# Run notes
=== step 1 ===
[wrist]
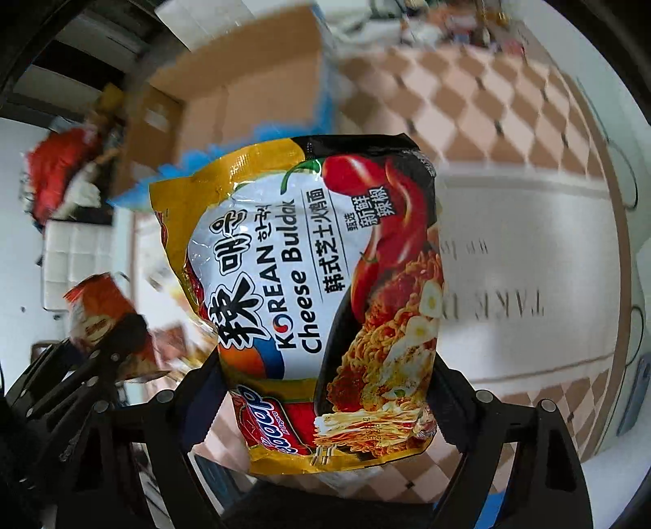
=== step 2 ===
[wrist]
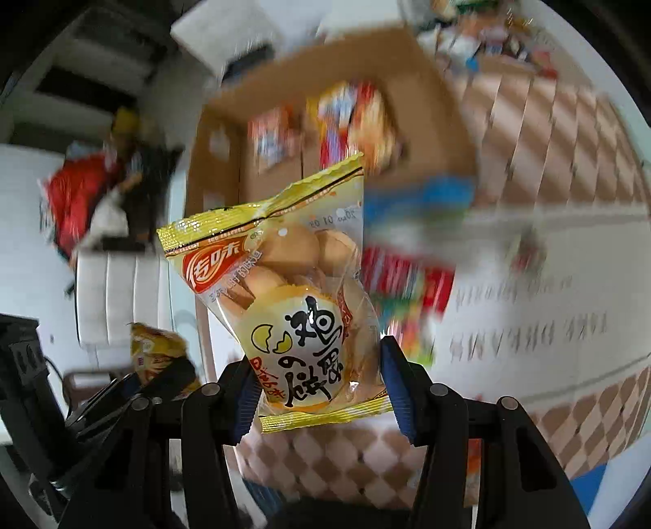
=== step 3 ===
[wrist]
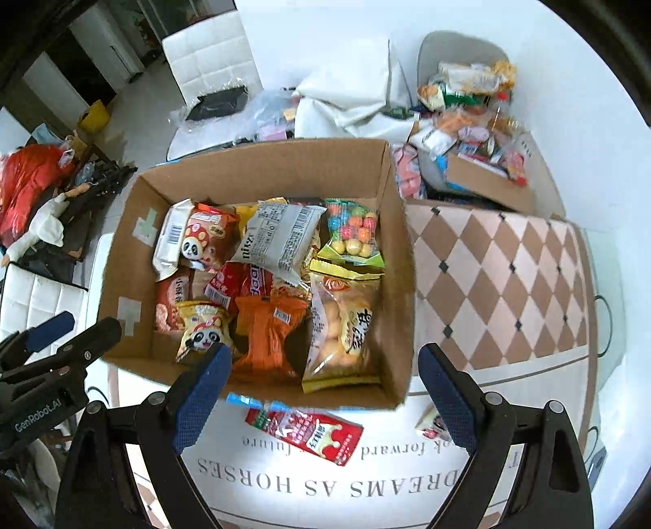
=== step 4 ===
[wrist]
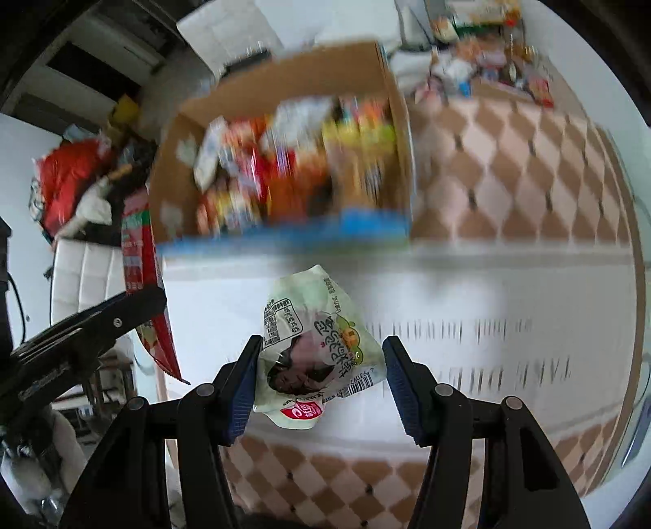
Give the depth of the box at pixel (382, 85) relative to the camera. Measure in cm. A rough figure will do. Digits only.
29

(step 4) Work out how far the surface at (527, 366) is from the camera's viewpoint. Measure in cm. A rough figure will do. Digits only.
23

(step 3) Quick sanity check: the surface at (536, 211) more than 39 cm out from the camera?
Yes

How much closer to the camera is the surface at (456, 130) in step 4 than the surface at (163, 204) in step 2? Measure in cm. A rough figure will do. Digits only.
149

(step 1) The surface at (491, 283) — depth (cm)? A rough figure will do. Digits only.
22

